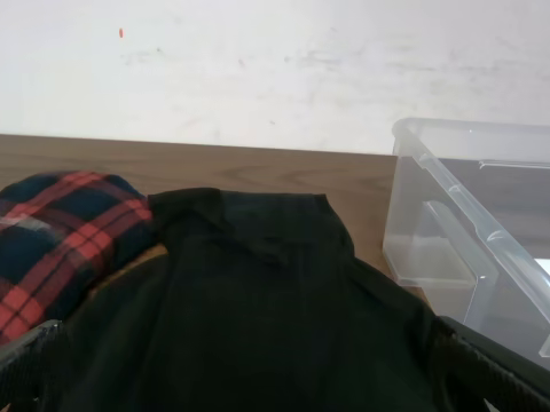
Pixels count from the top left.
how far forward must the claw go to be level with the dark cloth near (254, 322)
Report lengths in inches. 4.9
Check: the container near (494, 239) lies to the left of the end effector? no
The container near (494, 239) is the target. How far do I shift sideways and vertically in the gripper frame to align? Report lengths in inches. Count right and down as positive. (5.5, 1.3)
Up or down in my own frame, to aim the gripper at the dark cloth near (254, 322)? down
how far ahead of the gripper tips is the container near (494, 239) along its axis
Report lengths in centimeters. 10.3
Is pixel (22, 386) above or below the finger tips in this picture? below
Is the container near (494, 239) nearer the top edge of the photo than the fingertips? yes
